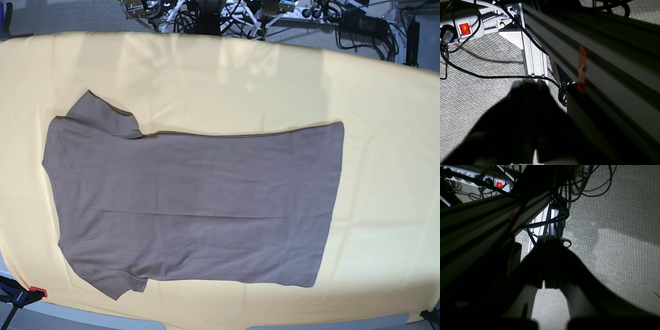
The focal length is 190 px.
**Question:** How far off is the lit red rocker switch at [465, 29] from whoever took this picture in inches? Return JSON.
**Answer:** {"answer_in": 18.5}

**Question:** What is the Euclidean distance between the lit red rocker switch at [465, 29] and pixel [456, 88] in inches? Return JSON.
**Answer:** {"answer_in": 9.2}

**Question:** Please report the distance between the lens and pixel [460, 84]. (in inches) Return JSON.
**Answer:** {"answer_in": 24.1}

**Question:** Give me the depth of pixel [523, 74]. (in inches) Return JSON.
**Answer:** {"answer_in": 26.3}

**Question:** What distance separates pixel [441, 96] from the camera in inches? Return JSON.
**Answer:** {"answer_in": 23.9}

